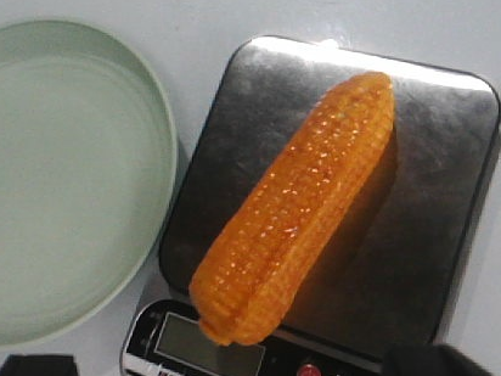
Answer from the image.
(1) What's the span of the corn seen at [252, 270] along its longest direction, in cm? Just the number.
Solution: 13.6
